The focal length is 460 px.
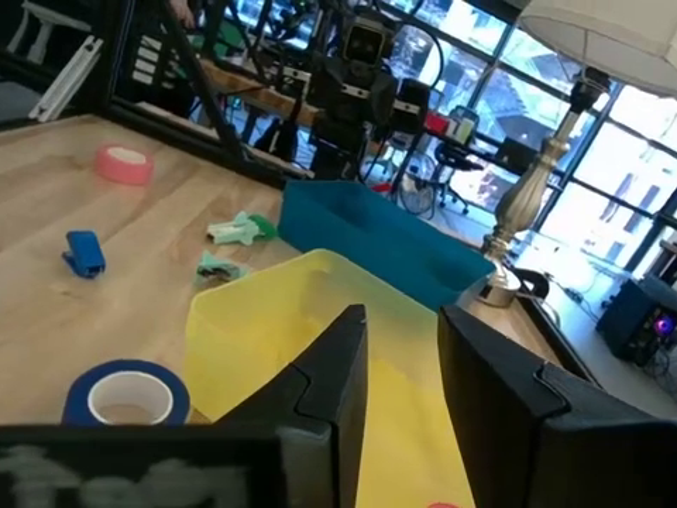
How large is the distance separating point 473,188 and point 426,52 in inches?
51.99

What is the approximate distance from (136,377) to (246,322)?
9.5 cm

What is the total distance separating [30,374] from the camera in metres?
0.276

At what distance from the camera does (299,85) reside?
1.919 feet

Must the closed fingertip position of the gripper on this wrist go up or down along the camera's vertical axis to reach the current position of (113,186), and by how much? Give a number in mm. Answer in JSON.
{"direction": "up", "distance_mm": 93}

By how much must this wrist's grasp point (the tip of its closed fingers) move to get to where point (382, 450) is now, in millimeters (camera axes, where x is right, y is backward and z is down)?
(14, -218, 122)

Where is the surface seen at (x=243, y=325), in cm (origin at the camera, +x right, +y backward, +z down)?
(-7.1, -35.3, 5.4)

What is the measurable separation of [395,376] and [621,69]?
47.2 cm

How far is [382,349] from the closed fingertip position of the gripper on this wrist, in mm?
325

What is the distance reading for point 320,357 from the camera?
79 millimetres

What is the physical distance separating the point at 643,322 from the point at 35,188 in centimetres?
355.5

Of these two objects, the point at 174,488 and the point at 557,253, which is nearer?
the point at 174,488

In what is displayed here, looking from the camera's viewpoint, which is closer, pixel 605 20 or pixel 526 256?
pixel 605 20

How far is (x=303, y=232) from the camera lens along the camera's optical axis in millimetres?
561

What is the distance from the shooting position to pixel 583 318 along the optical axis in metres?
3.674

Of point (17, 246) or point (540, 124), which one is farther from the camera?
point (540, 124)

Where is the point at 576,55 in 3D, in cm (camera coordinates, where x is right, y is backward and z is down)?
(31.5, -58.3, -26.3)

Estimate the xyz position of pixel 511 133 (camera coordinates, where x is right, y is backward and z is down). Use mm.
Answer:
(1631, -4211, -1136)

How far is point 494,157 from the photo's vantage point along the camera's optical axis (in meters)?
4.216

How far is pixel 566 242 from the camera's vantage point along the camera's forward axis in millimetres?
4389

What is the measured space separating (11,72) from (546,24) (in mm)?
751

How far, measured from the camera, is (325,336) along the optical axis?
89 mm

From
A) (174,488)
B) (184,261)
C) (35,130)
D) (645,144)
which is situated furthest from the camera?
(645,144)

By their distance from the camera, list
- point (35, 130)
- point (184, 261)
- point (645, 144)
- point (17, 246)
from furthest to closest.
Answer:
point (645, 144)
point (35, 130)
point (184, 261)
point (17, 246)

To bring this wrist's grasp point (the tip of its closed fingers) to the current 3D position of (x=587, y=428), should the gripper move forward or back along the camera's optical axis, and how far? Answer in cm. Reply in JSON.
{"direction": "back", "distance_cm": 5.4}

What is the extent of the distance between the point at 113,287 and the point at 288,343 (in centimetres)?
14.6

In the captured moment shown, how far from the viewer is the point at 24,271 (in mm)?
351
